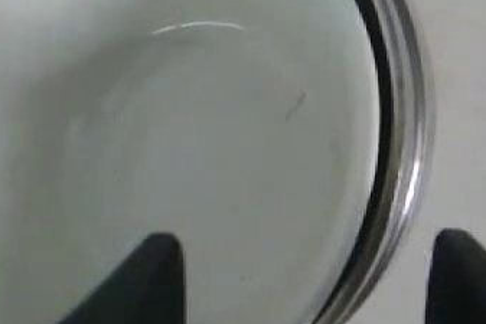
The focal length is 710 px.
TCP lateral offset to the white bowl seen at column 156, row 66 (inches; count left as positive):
1.8
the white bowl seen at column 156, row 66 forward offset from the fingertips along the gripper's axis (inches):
4.4
